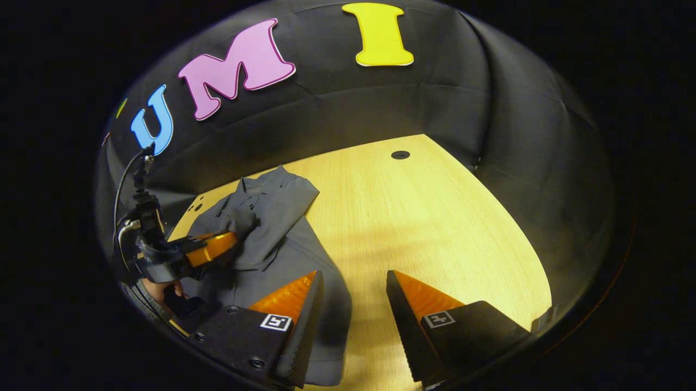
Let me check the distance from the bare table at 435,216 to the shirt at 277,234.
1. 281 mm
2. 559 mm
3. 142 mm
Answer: 1.
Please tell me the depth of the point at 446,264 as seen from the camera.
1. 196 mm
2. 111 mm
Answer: 1.
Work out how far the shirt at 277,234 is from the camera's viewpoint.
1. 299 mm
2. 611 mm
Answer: 1.
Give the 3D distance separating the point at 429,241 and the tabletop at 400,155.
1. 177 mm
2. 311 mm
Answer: 2.
